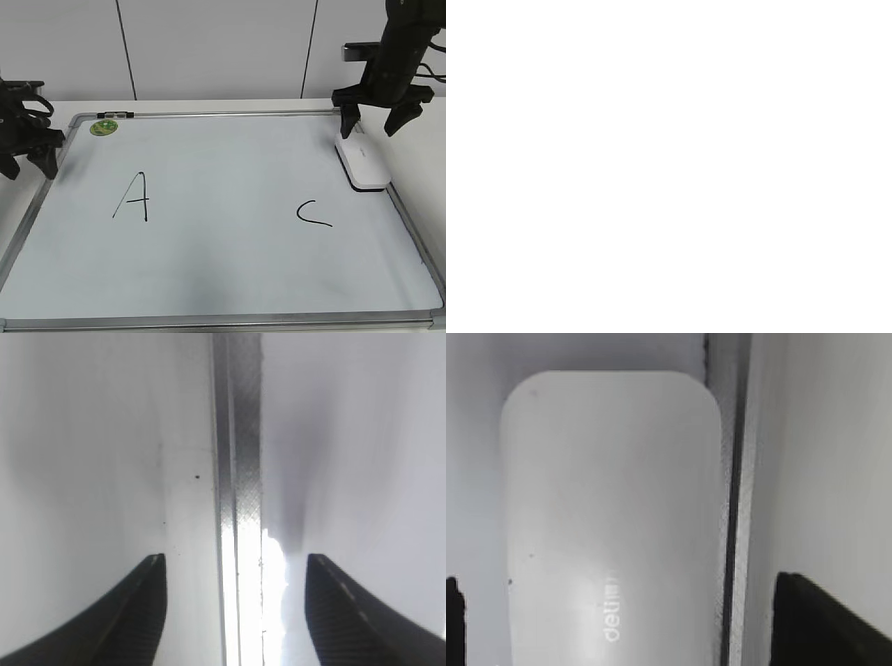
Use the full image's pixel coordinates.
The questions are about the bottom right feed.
[request] Going 7 inches along the direction the fingers point: short of the silver frame rail at pixel <735, 475> still? (Y/N)
[reply] N
[request] From the camera, how far is the eraser at pixel <611, 565>? Round it. Say it as you would aloud.
[reply] Six inches
